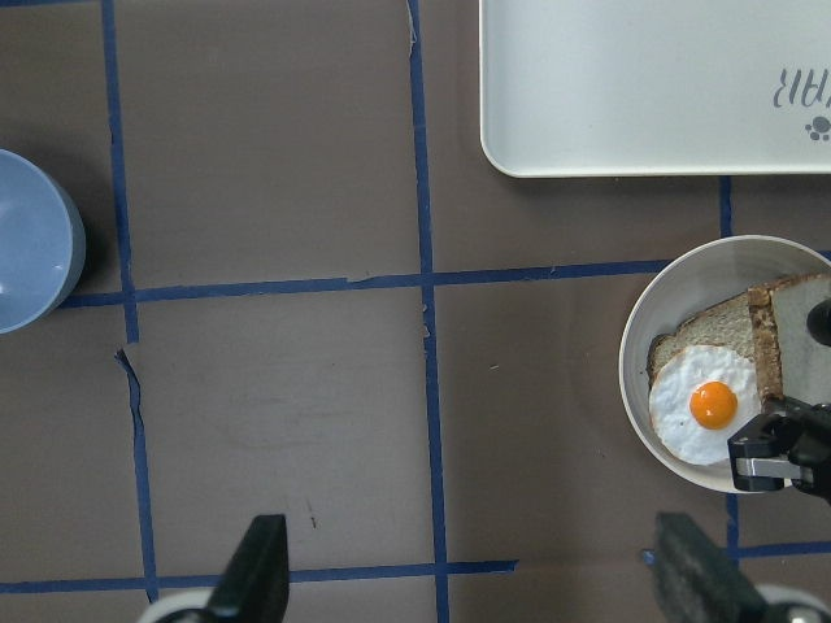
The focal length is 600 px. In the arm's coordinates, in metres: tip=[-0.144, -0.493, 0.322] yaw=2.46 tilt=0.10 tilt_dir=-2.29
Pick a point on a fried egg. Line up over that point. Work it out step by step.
Fried egg: pixel (703, 396)
Going straight down, the gripper lands at: (436, 380)
Error right in the image ≈ 0.201 m
Error up in the image ≈ -0.011 m
Image right, in the arm's axes = (cos(yaw), sin(yaw)) = (cos(2.46), sin(2.46)) = (-0.777, 0.630)
Image up, in the arm's axes = (-sin(yaw), cos(yaw)) = (-0.630, -0.777)
Move = error right × image right + error up × image up = 0.201 × (-0.777, 0.630) + (-0.011) × (-0.630, -0.777) = (-0.149, 0.135) m
Goal = tip + move = (-0.144, -0.493) + (-0.149, 0.135) = (-0.293, -0.358) m
Length of the move = √((-0.149)² + 0.135²) = 0.201 m
Lined up before moving (within 0.02 m)? 0.201 ≥ 0.02, so no
